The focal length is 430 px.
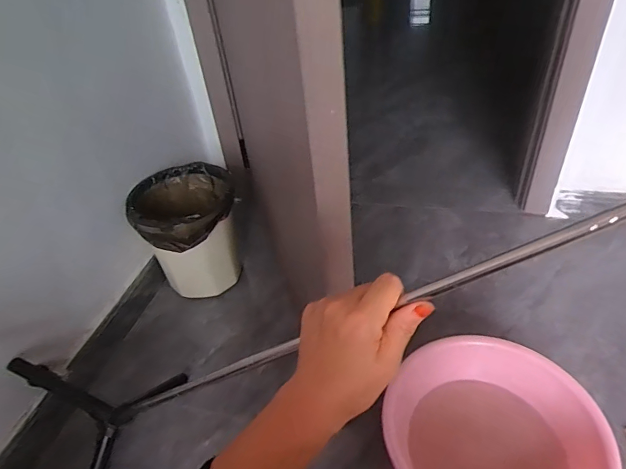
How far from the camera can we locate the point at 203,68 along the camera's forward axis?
52.26 inches

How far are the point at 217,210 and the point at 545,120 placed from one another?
0.95 metres

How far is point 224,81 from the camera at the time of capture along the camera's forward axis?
139.4 cm

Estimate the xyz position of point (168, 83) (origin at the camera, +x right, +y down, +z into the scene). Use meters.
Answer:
(-0.389, -0.408, 1.154)

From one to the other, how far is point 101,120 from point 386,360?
2.801 feet

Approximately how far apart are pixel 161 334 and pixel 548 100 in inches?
48.17

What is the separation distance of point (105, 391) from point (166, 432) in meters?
0.23

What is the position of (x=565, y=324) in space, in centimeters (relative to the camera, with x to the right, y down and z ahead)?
(61.3, 21.9, 104.1)

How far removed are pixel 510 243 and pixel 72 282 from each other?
45.46 inches

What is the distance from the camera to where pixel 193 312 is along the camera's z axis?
1149mm

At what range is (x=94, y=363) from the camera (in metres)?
1.07

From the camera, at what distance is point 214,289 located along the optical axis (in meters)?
1.21

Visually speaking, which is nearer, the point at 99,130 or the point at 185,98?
the point at 99,130

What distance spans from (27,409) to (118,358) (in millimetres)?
233

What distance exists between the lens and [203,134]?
4.590 feet

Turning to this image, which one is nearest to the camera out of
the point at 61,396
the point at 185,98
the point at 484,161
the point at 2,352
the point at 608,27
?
the point at 2,352

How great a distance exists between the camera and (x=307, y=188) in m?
1.34

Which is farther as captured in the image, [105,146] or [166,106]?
[166,106]

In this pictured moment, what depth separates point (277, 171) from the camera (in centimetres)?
142.7

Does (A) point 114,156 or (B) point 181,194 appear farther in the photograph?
(B) point 181,194

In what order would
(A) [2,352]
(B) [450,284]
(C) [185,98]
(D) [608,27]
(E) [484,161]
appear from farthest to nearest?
1. (E) [484,161]
2. (C) [185,98]
3. (D) [608,27]
4. (A) [2,352]
5. (B) [450,284]

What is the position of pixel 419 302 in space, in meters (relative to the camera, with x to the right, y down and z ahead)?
(0.077, 0.049, 0.308)

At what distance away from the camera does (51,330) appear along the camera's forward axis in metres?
0.85
